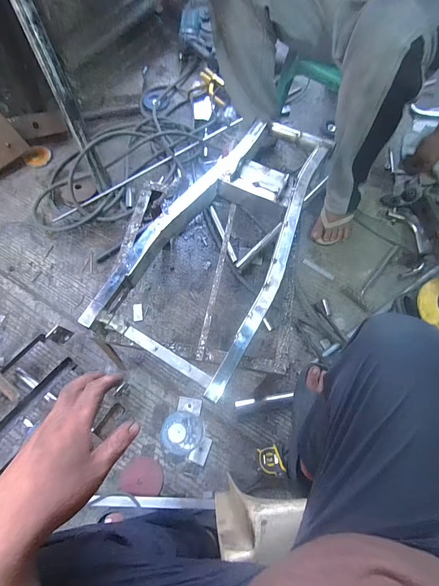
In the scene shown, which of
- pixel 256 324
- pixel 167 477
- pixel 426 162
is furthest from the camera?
pixel 426 162

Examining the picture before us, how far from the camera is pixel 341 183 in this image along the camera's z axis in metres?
0.844

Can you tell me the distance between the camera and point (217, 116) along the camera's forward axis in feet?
3.747

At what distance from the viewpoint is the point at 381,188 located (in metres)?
1.069

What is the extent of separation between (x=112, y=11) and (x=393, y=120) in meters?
1.110

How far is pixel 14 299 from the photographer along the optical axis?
0.869 m

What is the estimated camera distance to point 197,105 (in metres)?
1.151

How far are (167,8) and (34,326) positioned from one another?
1.443 metres

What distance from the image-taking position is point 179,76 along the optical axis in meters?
1.246

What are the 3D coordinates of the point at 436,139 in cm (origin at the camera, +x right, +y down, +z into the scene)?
(62.4, -44.0, 86.3)

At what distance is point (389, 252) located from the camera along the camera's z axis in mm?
966

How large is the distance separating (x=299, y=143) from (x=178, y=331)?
574 mm

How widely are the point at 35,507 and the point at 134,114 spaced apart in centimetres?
124.8

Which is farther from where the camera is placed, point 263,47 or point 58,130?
point 58,130

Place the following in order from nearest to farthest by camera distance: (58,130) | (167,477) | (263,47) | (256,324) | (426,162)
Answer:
(256,324)
(167,477)
(263,47)
(426,162)
(58,130)

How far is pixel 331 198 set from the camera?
905 millimetres

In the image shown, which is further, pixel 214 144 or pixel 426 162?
pixel 214 144

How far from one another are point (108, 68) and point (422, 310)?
4.633 ft

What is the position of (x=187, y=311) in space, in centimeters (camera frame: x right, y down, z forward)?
(-9.6, 5.4, 87.8)

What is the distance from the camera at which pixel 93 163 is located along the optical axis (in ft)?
3.076

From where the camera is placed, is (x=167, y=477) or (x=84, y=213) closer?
(x=167, y=477)

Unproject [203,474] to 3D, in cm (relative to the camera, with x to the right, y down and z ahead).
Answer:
(-3.9, 43.6, 71.3)

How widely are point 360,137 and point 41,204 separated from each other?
0.961 m
